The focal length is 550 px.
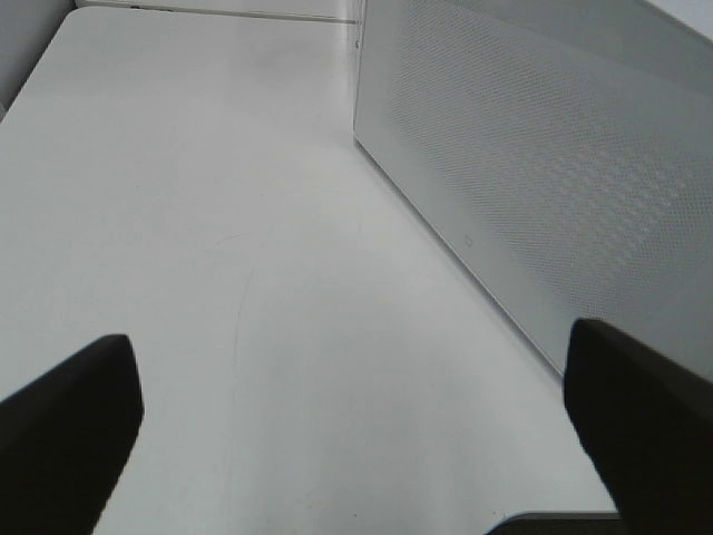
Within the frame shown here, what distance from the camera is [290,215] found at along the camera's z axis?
47.5 centimetres

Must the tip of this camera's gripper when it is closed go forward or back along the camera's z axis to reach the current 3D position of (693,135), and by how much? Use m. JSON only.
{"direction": "forward", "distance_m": 0.128}

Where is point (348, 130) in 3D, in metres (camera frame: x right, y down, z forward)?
(-0.006, -0.114, 0.557)

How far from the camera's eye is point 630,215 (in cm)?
29.3

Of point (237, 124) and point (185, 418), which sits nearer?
point (185, 418)

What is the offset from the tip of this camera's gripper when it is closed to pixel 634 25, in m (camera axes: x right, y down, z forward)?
(0.129, -0.132, 0.135)

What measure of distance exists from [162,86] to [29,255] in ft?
0.78

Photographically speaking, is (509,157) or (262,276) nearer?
(509,157)

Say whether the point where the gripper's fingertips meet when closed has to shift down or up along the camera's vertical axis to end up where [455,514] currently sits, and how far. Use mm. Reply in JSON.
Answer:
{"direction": "down", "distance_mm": 129}

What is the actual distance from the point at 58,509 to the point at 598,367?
100 mm

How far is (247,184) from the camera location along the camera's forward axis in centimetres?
49.7

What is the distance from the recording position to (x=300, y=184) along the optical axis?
0.50 m

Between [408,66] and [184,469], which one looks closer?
[184,469]

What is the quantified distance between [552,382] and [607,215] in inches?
5.52

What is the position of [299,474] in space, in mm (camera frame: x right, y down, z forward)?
(-34, 141, 337)

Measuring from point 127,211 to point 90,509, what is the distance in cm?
40.0

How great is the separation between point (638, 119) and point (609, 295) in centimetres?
10.6

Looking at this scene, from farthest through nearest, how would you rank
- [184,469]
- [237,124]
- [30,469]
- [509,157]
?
[237,124] → [509,157] → [184,469] → [30,469]

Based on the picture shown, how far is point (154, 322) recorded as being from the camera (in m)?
0.40

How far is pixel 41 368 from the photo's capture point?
36.9cm

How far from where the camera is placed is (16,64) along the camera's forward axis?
0.58 metres

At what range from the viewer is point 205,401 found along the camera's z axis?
362 millimetres

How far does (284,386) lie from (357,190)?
0.20 meters

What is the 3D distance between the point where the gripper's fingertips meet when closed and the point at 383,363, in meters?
0.27

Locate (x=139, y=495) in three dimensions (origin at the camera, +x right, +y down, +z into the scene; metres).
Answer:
(-0.125, 0.146, 0.322)

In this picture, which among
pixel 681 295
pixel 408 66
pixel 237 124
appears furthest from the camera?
pixel 237 124

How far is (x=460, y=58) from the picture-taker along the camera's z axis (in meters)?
0.37
